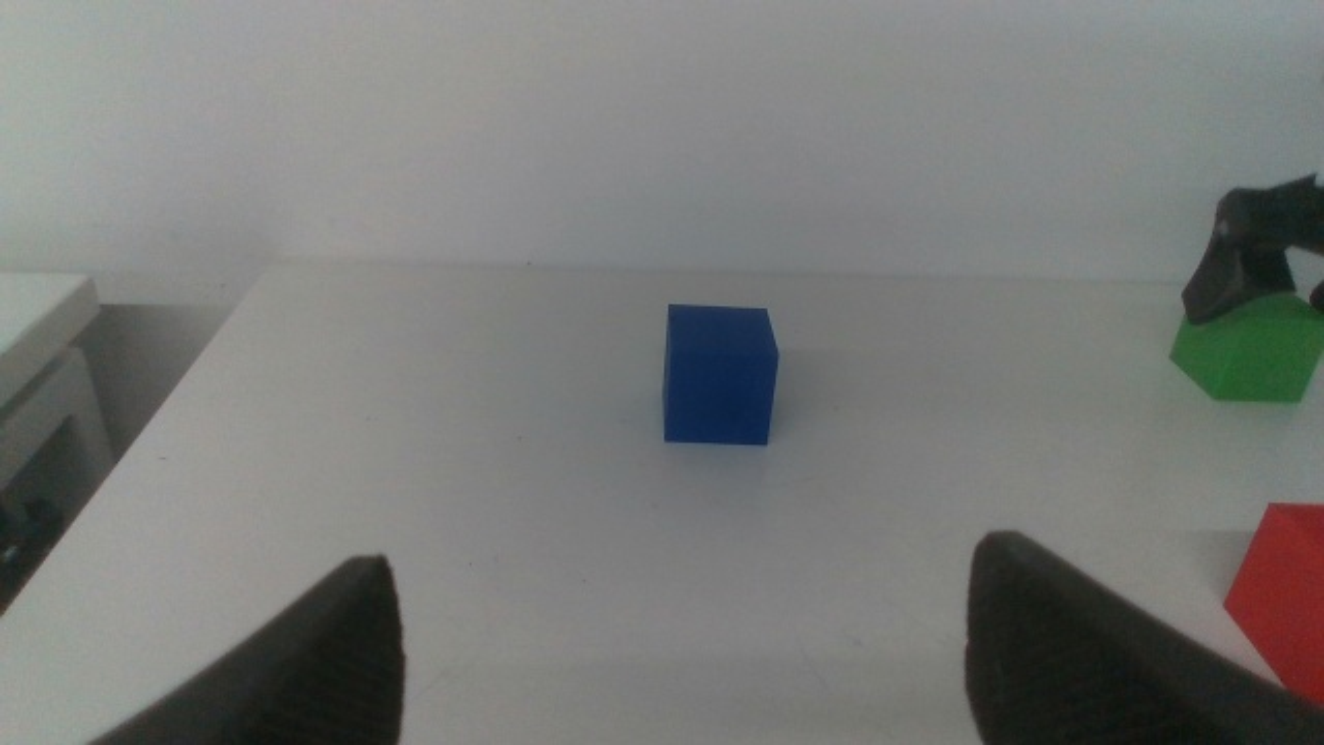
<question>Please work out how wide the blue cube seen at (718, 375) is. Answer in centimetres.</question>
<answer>5.2</answer>
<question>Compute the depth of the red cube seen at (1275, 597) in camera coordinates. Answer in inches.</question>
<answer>13.3</answer>
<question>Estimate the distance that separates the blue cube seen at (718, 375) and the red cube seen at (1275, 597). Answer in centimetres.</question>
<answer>23.4</answer>
